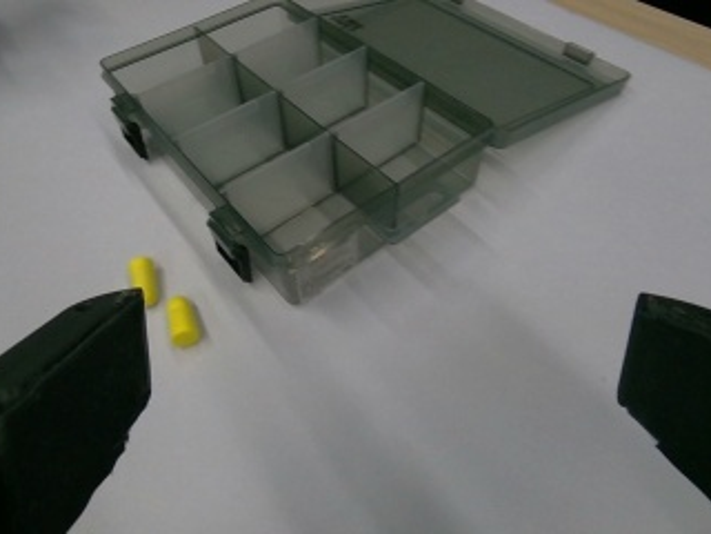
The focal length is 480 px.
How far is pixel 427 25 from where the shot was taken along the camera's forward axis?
1.192 ft

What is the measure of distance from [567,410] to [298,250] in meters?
0.13

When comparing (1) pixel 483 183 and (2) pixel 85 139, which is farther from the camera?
(2) pixel 85 139

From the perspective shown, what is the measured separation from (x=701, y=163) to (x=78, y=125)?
38.1cm

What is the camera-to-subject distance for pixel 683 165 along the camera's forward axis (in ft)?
0.92

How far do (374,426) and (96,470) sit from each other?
5.43 inches

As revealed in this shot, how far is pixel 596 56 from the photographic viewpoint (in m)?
0.33

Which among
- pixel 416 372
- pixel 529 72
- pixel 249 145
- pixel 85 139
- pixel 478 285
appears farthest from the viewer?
pixel 529 72

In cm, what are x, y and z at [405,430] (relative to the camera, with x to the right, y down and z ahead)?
(2.0, 6.6, 19.4)

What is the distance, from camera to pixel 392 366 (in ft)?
0.69

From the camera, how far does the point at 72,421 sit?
6.4cm

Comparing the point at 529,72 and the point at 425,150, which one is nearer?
the point at 425,150

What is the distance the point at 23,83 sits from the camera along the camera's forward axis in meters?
0.34

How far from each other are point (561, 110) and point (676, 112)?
0.08m

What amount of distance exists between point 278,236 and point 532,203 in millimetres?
137

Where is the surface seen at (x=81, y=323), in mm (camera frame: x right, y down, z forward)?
(-42, 9, 72)

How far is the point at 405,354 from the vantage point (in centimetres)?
21.3

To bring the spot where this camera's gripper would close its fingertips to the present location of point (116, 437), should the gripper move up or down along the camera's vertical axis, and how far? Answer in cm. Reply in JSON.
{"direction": "down", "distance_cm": 1.9}

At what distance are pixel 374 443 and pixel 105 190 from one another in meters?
0.21

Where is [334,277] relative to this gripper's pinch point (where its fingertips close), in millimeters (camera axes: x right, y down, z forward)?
(-14, -4, 119)

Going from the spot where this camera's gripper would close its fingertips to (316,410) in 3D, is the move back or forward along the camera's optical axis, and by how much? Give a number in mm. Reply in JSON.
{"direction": "forward", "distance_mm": 87}

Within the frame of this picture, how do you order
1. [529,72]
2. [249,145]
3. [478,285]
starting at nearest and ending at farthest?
[478,285], [249,145], [529,72]

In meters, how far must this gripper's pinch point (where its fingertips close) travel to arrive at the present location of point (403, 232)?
0.10

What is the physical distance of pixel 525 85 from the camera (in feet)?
1.05

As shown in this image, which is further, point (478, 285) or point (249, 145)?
point (249, 145)

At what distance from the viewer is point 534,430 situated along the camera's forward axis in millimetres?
195

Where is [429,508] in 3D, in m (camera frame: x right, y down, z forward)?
(0.027, 0.089, 0.178)
